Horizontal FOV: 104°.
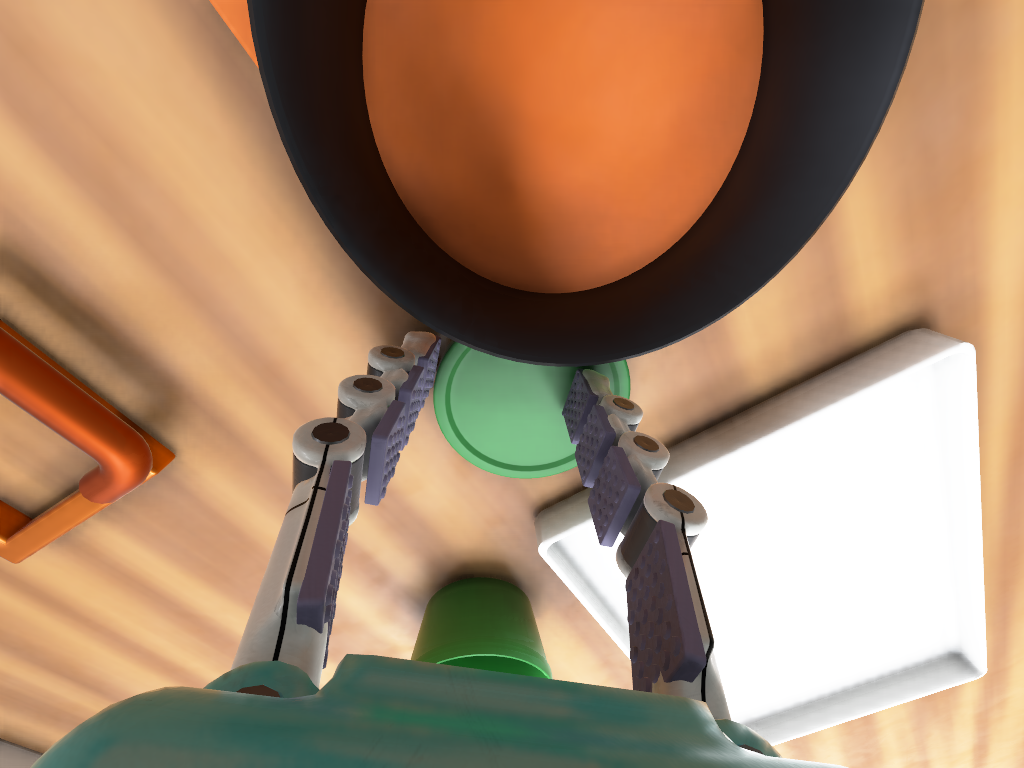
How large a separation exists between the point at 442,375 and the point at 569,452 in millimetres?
70

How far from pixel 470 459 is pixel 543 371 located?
5.3 centimetres

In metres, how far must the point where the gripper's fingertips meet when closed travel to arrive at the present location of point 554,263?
0.053

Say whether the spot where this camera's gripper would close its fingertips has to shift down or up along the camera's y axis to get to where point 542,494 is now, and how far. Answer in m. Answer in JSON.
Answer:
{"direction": "down", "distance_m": 0.052}

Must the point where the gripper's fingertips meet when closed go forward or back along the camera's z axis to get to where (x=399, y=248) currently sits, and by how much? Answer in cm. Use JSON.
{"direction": "back", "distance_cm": 2.7}

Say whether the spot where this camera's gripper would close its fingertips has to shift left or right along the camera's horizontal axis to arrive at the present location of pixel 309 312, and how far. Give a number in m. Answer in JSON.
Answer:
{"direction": "left", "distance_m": 0.076}

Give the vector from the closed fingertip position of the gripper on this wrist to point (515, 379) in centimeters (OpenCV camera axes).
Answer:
(0.4, -0.7, 1.7)

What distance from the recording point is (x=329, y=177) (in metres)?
0.104

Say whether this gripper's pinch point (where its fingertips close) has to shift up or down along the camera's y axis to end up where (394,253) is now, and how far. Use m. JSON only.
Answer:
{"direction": "up", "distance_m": 0.044}

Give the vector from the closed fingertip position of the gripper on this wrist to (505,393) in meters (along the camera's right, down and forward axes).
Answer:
(0.000, -0.001, 0.020)

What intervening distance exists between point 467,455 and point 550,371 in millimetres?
54

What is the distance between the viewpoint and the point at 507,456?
18.5cm

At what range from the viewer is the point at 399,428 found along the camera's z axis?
4.26 inches

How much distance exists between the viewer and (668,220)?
144 mm

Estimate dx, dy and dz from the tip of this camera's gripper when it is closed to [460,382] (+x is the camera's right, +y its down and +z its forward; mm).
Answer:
(-18, -6, 16)

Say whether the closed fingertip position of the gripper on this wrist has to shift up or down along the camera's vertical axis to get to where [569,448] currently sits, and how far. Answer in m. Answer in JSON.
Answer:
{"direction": "down", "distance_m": 0.025}

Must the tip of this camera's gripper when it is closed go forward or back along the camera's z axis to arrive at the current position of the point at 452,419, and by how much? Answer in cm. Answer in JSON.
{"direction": "forward", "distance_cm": 2.3}

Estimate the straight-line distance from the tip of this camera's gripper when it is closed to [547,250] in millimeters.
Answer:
56

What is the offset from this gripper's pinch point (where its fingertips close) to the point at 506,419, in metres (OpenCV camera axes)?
(0.001, 0.011, 0.026)

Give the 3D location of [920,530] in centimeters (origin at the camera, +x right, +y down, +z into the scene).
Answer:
(23.7, 8.5, 23.3)
